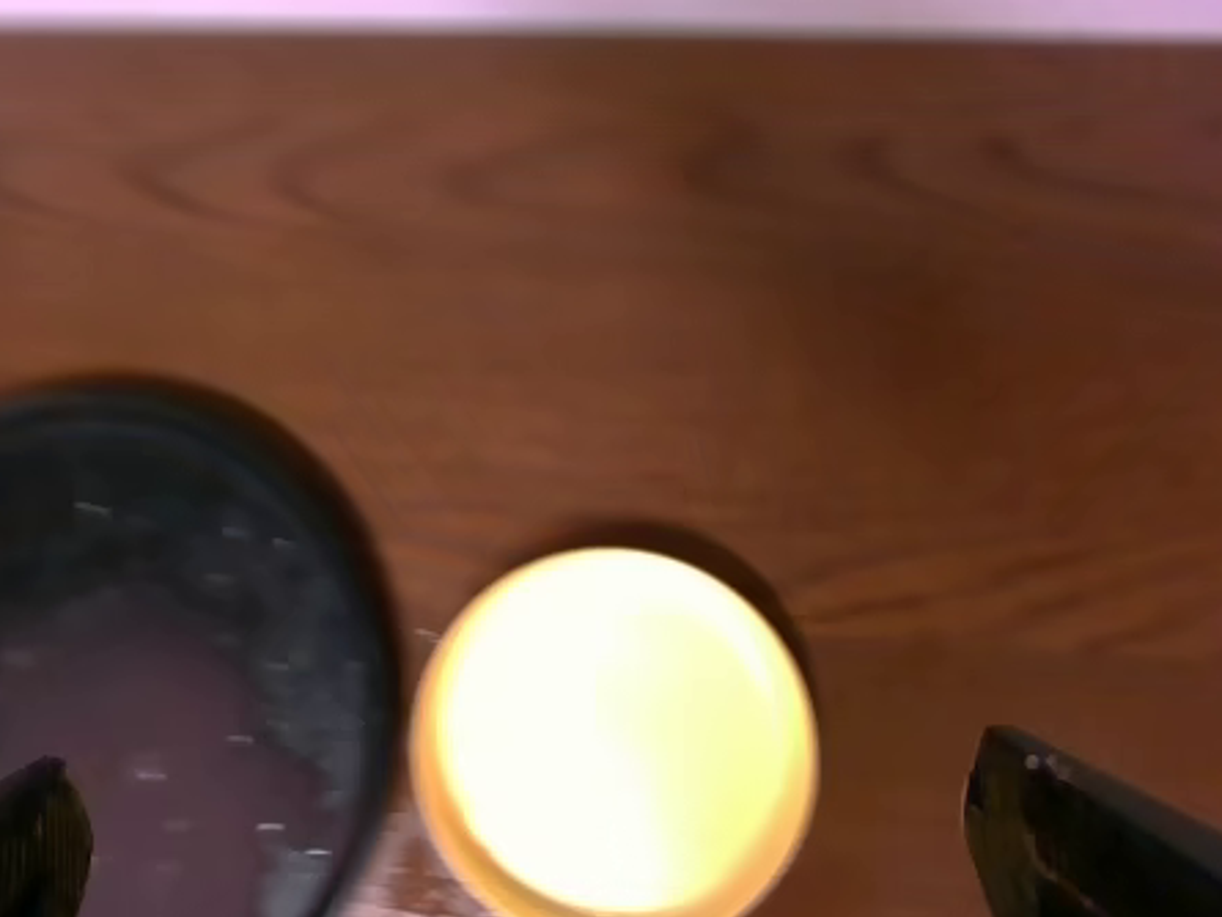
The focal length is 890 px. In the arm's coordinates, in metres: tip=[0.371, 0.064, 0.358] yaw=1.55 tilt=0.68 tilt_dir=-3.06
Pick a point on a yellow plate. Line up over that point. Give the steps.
Yellow plate: at (613, 737)
Going straight down, the gripper lands at: (560, 738)
Gap right in the picture ≈ 0.027 m
Gap up in the picture ≈ 0.001 m
Picture right, in the arm's axes = (cos(yaw), sin(yaw)) = (cos(1.55), sin(1.55)) = (0.021, 1.000)
Picture up, in the arm's axes = (-sin(yaw), cos(yaw)) = (-1.000, 0.021)
Move = gap right × picture right + gap up × picture up = 0.027 × (0.021, 1.000) + 0.001 × (-1.000, 0.021) = (0.000, 0.027) m
Goal = tip + move = (0.371, 0.064) + (0.000, 0.027) = (0.371, 0.091) m
Distance to move = √(0.000² + 0.027²) = 0.027 m
Lined up already (within 0.02 m)? 0.027 ≥ 0.02, so no
